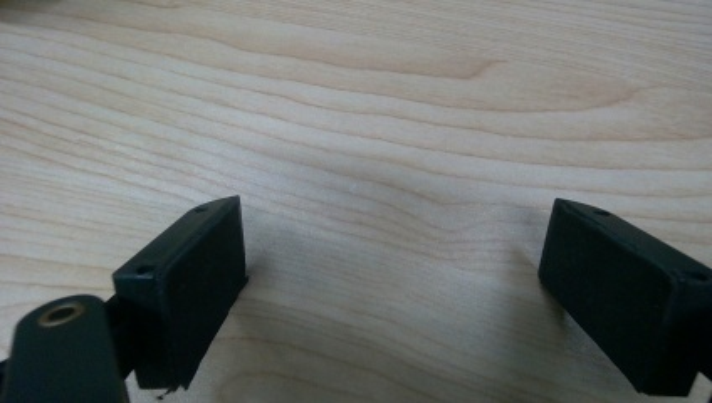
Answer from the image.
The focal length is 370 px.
Query: Could you tell me how far apart the point at (x=402, y=178) and the point at (x=560, y=143) really are in inches?
Result: 2.2
Query: Does the point at (x=425, y=234) fall at a range of less than 7in from the camera? True or false?
Result: true
Query: How far is the point at (x=146, y=311) from where the picture was taken in inches?
Result: 2.3
